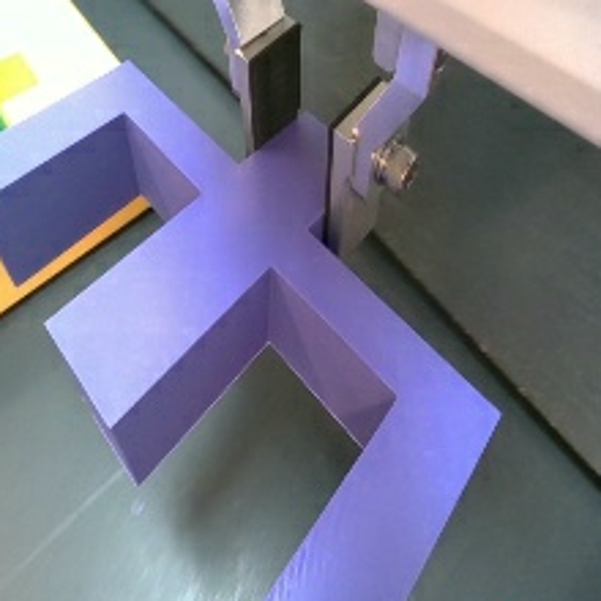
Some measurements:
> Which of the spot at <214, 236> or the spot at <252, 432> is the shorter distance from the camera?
spot at <214, 236>
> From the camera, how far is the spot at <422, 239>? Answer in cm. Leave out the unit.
22.2
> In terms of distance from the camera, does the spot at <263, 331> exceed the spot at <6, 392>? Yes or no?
No.
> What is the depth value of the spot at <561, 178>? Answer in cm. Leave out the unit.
19.0
